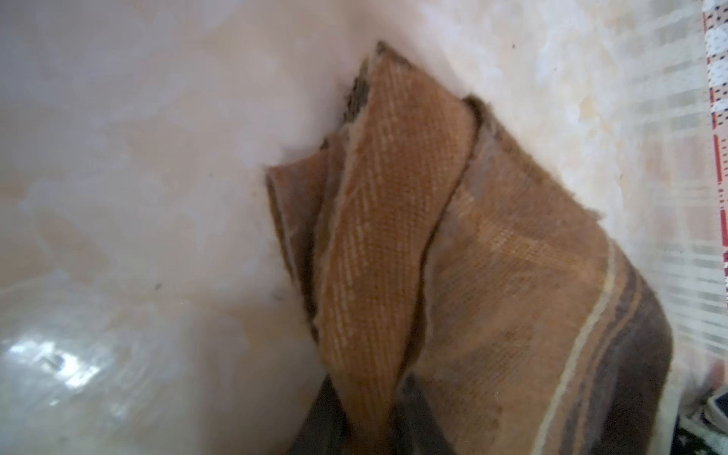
Q1. which is deeper point (511, 167) or point (173, 370)
A1. It would be point (511, 167).

Q2. How much distance lies between point (143, 191) and point (511, 167), point to point?
A2. I get 121 millimeters.

Q3. Please tell me the depth of point (256, 32) as seen from the camera.
A3. I'd estimate 75 millimeters.

Q4. Give an estimate of the distance between point (111, 189) and point (173, 370).
A4. About 48 millimeters.

Q5. What's the depth of point (111, 189) in this frame?
A5. It's about 63 millimeters away.

Q6. Work out how far point (256, 32) is from point (104, 64).
A6. Around 38 millimeters, point to point.

